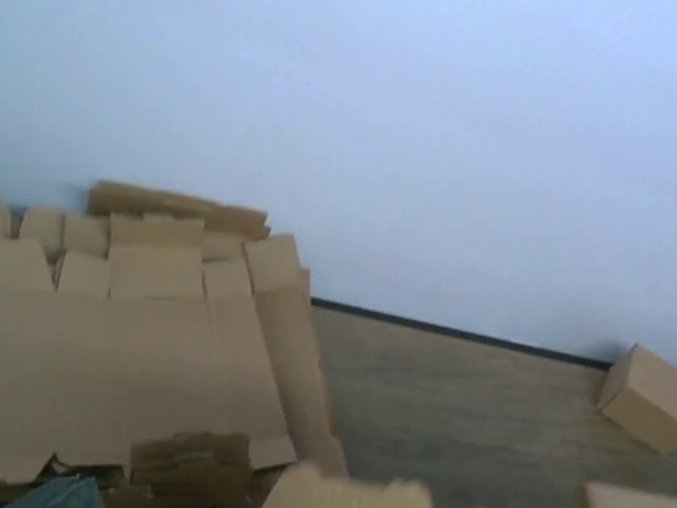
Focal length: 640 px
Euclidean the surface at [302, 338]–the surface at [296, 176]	173 mm
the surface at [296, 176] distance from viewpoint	691 mm
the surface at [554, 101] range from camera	657 mm
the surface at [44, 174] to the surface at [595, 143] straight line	583 mm
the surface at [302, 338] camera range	669 mm
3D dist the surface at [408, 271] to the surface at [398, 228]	71 mm
